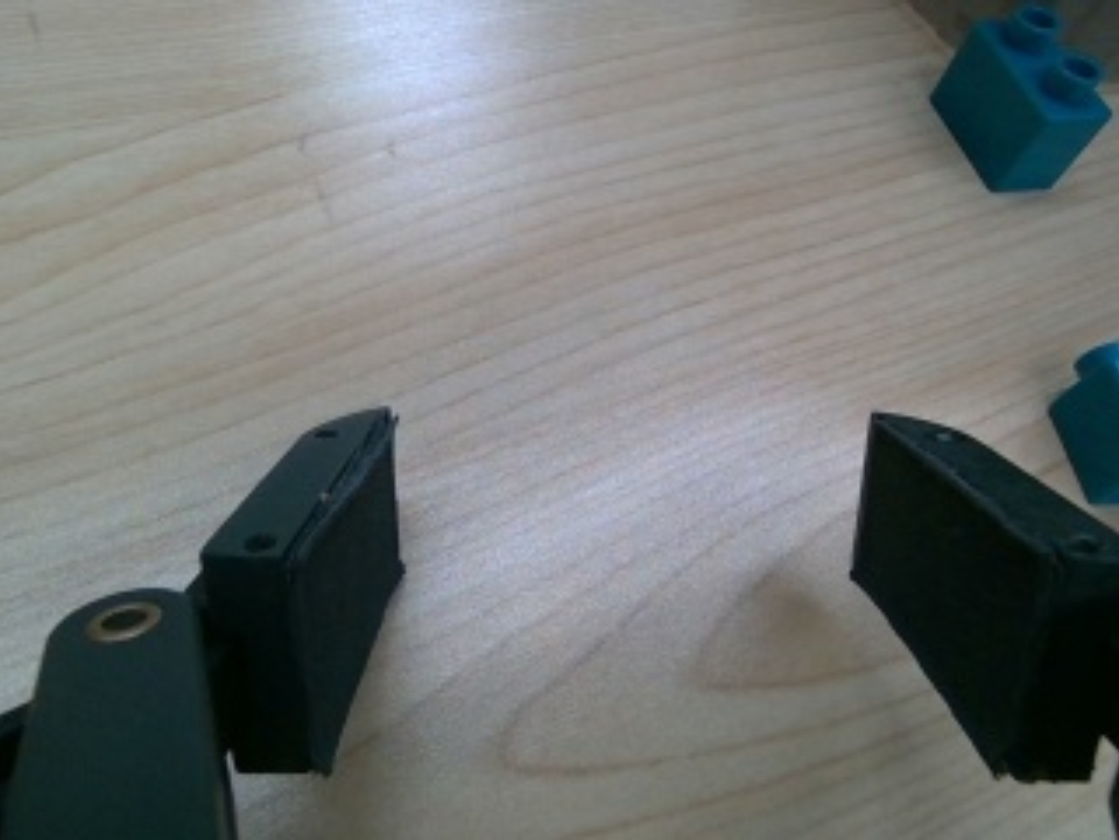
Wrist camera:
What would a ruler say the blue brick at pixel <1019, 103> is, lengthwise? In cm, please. Best guess, 3.4 centimetres.
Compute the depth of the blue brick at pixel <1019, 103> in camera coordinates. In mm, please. I'd say 151 millimetres.
